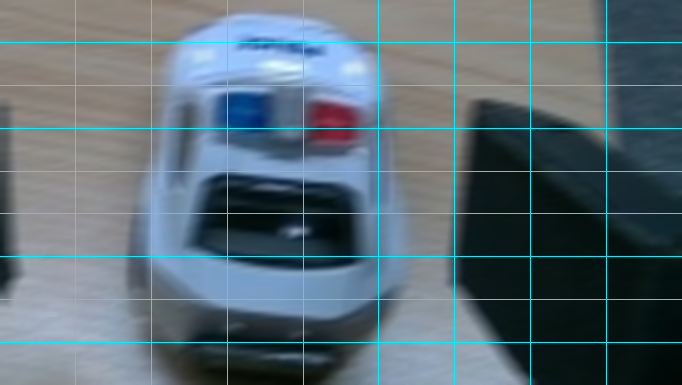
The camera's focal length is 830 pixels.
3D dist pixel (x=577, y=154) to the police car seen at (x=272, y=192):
46 millimetres
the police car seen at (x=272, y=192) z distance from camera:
123 millimetres
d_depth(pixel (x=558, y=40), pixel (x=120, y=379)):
50 millimetres
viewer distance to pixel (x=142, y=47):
166 millimetres
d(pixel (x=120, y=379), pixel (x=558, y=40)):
116 millimetres
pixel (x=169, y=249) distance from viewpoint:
121 millimetres
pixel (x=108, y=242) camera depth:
147 millimetres
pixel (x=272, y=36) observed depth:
151 millimetres
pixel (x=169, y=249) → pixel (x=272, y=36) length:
49 millimetres
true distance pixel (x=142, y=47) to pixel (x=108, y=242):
44 millimetres
